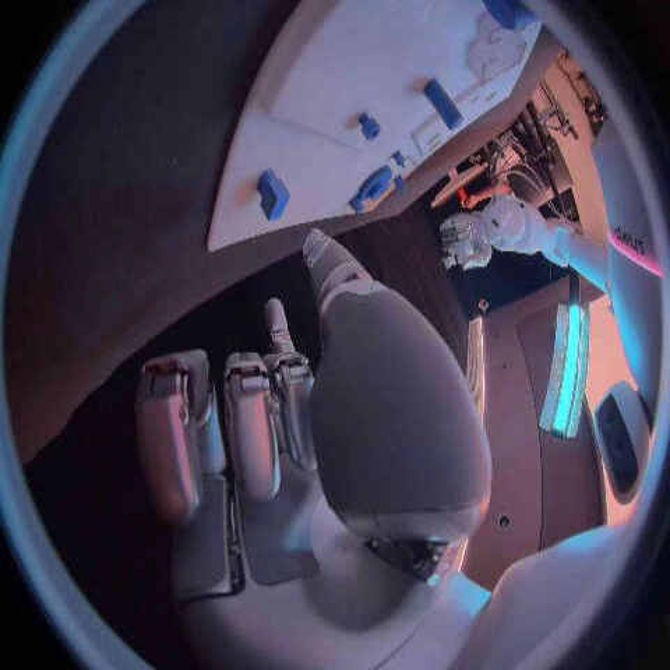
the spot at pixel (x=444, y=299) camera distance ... 75 in
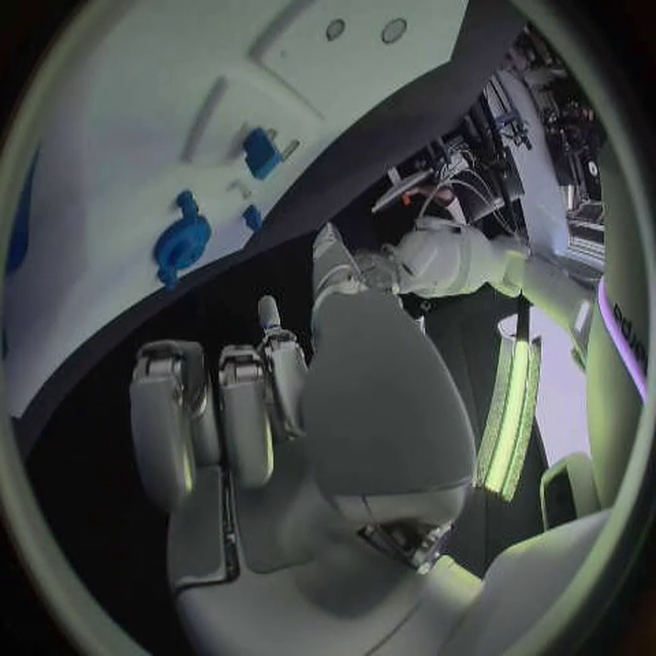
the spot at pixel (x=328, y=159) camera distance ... 9 in
